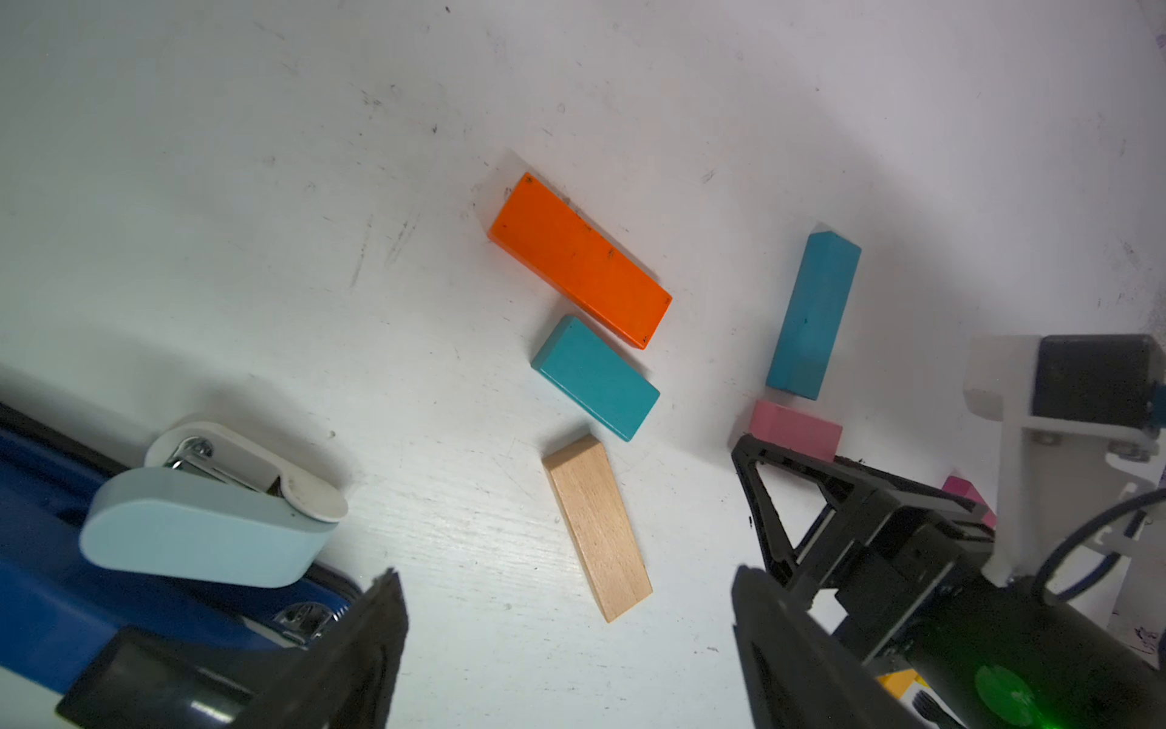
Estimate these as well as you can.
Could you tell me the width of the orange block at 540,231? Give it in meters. I'd put it at 0.030 m.
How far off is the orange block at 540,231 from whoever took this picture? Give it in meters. Estimated at 0.176 m.
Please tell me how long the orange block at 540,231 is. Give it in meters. Roughly 0.088 m at its longest.
